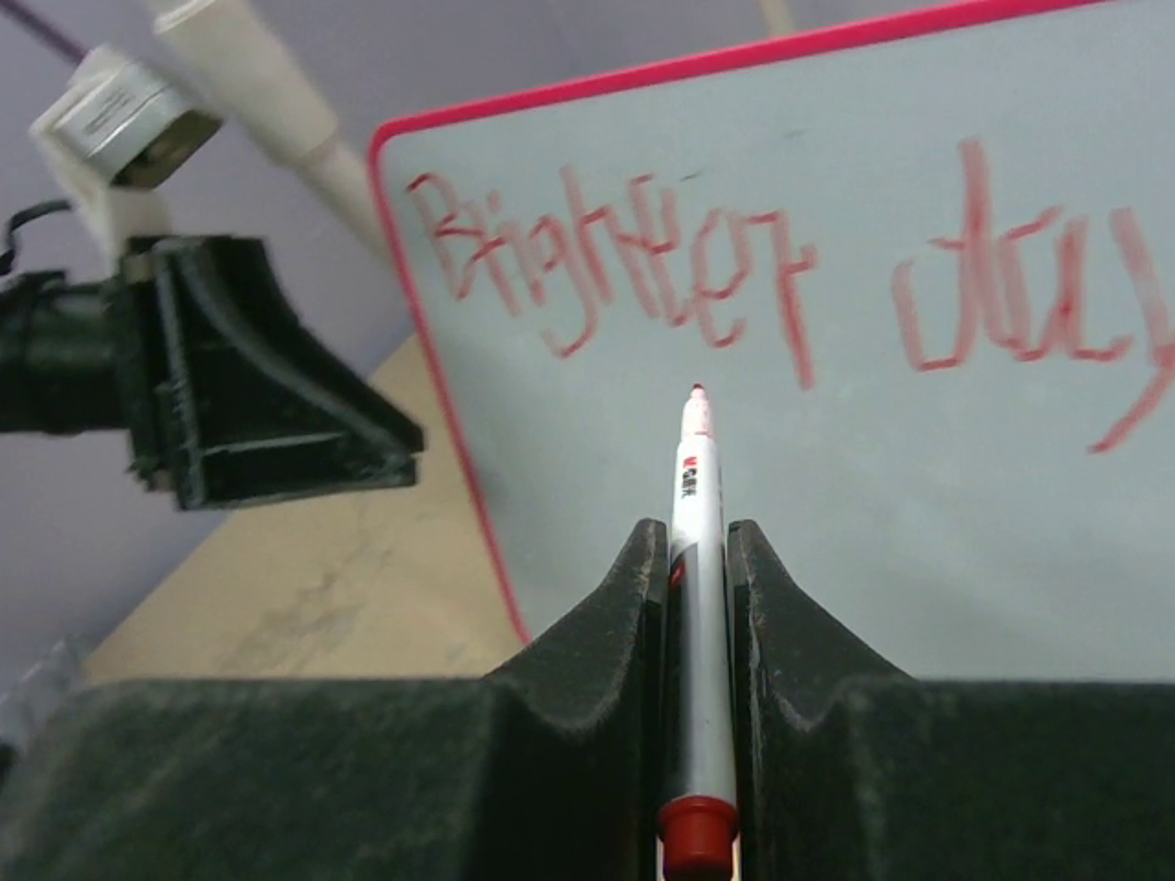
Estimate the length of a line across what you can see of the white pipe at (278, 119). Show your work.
True size: about 3.3 cm
Opposite edges: (255, 140), (315, 89)
Size in pixels = sqrt((315 - 255)^2 + (140 - 89)^2) = 79 px
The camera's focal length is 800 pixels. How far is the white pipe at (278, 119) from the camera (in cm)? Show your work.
Depth = focal length * true size / size in pixels = 800 * 3.3 / 79 = 33.4 cm
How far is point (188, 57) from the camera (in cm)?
29.8
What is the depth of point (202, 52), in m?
0.297
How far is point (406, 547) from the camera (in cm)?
57.4
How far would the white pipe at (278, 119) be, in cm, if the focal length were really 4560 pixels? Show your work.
Depth = focal length * true size / size in pixels = 4560 * 3.3 / 79 = 190.5 cm
